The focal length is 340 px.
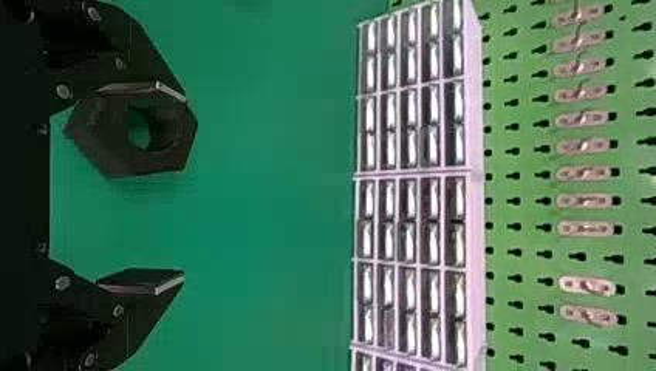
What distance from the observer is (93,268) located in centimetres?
29.2

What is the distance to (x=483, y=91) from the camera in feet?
2.30

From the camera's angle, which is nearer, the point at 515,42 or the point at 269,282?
the point at 269,282

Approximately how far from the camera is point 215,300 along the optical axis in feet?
1.30

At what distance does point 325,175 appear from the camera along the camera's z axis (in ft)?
1.95

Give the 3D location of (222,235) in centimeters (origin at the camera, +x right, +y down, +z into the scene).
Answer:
(-13.1, 5.7, 40.7)

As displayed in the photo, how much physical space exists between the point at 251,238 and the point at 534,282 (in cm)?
53.2

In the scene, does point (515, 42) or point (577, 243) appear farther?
point (515, 42)

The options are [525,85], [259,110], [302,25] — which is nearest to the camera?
[259,110]

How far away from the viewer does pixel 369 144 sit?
2.181 feet

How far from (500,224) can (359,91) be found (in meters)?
0.39

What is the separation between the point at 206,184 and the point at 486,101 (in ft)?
1.94

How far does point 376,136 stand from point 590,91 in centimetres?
39.1

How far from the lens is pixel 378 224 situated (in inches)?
25.09

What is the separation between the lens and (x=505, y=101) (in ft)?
2.22

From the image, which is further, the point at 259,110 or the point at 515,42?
the point at 515,42

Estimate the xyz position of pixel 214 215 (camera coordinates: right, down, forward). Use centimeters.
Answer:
(-13.7, 3.2, 39.7)

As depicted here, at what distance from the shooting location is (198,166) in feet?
1.24

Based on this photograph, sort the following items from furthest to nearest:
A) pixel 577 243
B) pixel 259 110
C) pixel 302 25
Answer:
pixel 577 243 > pixel 302 25 > pixel 259 110

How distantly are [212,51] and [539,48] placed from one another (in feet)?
2.03

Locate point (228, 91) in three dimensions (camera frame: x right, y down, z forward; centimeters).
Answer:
(-12.6, -12.0, 41.3)

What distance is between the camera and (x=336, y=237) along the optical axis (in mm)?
619

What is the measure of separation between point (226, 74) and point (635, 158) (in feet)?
2.18
